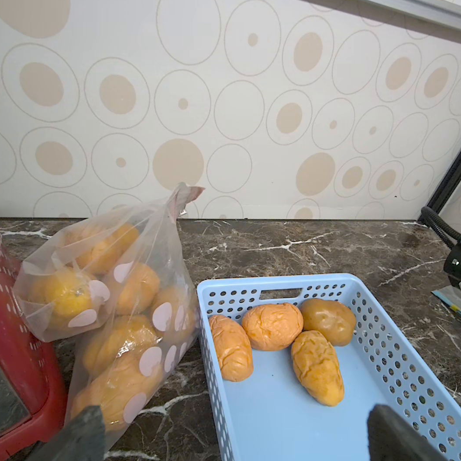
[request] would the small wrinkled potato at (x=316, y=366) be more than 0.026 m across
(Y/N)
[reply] Y
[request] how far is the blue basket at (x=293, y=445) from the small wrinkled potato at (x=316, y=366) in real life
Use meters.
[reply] 0.09
